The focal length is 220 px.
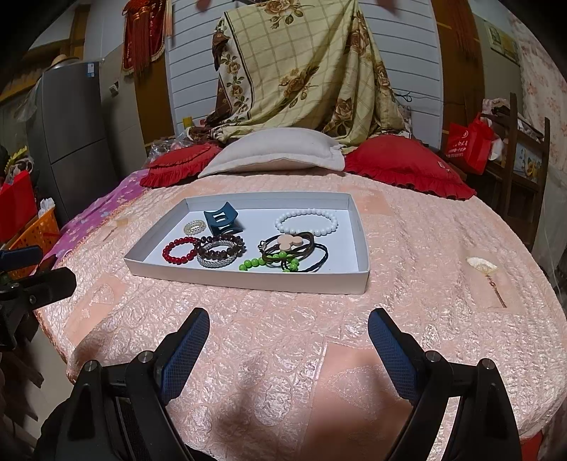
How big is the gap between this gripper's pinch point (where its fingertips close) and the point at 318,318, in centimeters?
9.0

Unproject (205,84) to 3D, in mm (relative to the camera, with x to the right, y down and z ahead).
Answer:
(-518, -1078, 1035)

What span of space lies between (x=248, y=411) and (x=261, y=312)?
0.341 ft

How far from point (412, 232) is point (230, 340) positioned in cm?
31.0

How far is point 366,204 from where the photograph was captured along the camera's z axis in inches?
15.37

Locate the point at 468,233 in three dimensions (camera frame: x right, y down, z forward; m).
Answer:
(0.344, -0.034, 0.303)

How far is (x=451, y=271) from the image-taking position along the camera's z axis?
233 mm

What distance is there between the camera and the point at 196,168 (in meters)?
0.618

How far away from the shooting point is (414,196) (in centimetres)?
43.3

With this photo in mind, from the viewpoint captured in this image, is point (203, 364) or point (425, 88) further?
point (425, 88)

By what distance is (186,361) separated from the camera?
7.8 centimetres

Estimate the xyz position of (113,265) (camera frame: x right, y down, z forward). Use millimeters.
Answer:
(-309, 25, 305)

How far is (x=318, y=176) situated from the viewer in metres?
0.540

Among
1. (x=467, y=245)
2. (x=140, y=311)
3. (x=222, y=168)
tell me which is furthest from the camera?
(x=222, y=168)

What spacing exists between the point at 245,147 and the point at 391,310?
579mm

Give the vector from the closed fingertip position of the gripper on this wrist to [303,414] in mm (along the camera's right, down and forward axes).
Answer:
(13, 88, 4)

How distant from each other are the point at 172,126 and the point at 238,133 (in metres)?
0.703

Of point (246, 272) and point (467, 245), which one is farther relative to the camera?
point (467, 245)

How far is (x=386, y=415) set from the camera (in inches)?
4.76

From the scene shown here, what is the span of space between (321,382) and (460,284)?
21.4 centimetres

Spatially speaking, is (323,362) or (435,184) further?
(435,184)

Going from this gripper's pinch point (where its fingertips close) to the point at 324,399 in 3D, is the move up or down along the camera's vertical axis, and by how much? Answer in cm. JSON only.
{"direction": "down", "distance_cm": 7.9}

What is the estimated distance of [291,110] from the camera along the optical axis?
92.2cm

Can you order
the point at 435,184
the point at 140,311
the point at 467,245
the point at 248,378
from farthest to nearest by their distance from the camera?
1. the point at 435,184
2. the point at 467,245
3. the point at 140,311
4. the point at 248,378

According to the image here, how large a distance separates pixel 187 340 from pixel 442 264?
1.010 feet

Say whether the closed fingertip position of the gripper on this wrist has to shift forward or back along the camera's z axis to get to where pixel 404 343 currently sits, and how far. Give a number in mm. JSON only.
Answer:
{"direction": "back", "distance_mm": 54}

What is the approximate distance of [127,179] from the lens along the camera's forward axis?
2.612 feet
